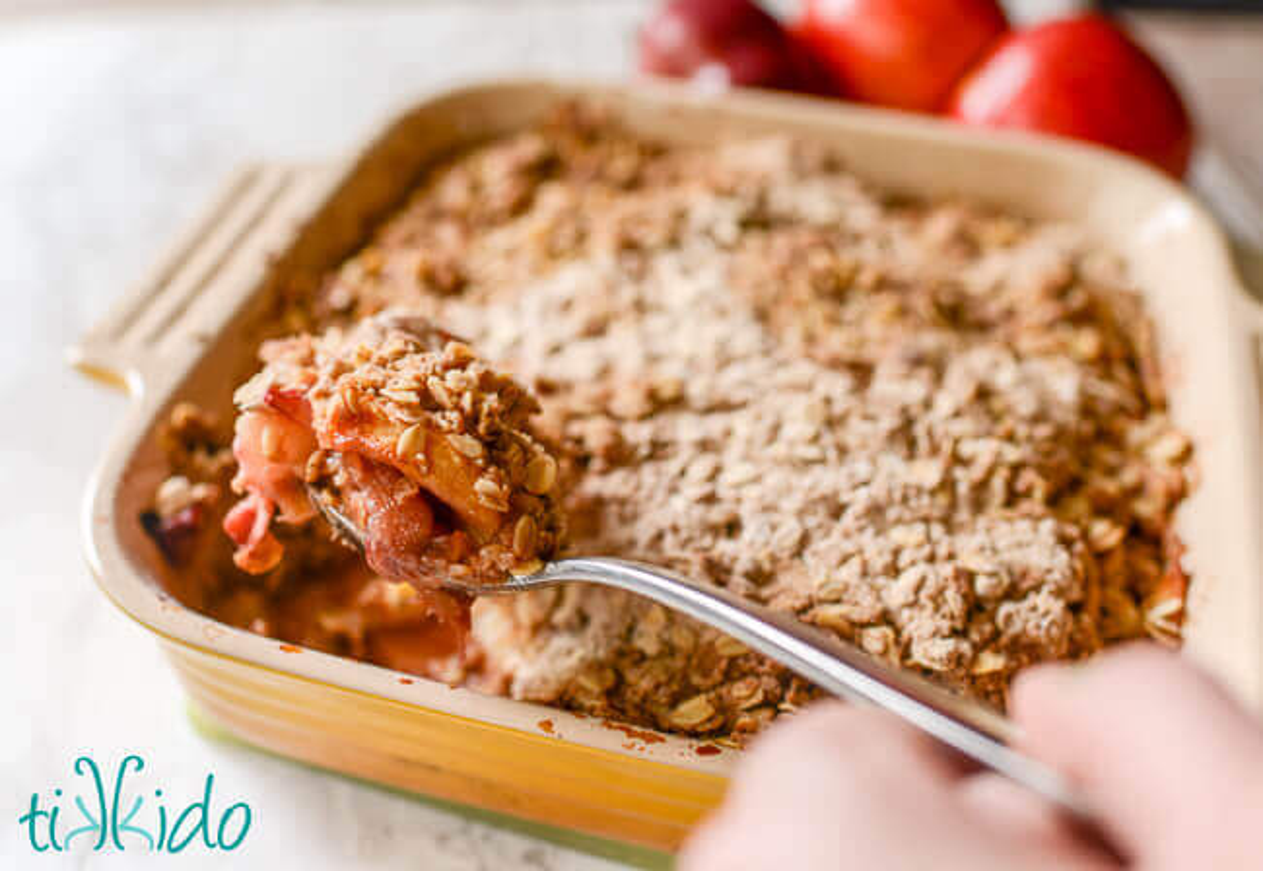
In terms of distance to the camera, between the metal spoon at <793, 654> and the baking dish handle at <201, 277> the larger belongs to the baking dish handle.
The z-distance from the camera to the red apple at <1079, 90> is 43.2 centimeters.
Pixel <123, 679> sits 35.3 centimeters from the camera.
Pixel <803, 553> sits 31.9 centimeters from the camera.
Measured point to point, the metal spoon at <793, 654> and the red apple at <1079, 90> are 23.1 centimeters apart.
